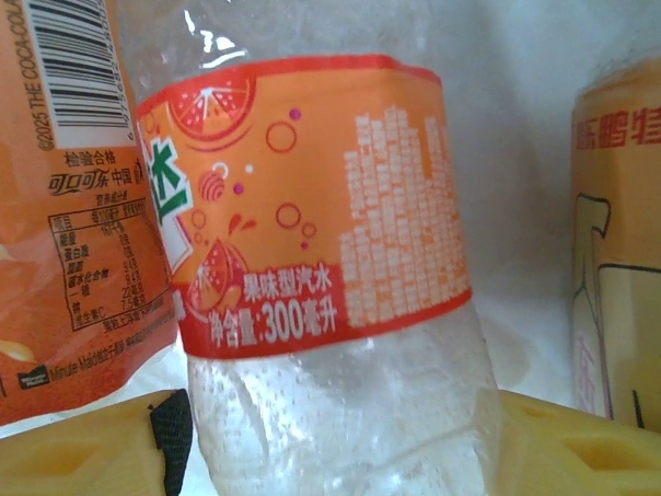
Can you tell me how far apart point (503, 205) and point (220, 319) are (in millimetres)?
82

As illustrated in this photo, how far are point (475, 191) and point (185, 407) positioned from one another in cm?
8.7

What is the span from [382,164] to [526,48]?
6.9cm

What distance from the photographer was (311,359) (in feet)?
0.20

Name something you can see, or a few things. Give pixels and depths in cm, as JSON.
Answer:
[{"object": "orange label", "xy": [308, 200], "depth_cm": 5.9}]

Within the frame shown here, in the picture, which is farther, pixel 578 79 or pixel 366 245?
pixel 578 79

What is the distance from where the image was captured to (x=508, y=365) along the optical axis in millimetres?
123

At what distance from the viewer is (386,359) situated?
63 millimetres

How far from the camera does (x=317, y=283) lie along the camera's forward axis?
6.0 cm

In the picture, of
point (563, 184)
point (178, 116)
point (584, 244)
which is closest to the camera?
point (178, 116)

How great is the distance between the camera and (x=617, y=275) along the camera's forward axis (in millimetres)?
75

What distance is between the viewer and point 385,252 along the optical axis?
0.06 m

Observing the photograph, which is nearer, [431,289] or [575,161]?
[431,289]

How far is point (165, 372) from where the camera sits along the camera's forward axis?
12.8 cm

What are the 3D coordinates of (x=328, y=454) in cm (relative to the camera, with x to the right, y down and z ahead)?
(0.0, 3.1, 6.4)

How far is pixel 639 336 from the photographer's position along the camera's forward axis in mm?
72

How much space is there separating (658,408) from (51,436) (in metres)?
0.10

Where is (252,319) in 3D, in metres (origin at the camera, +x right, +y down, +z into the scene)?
(-0.011, 0.010, 0.061)
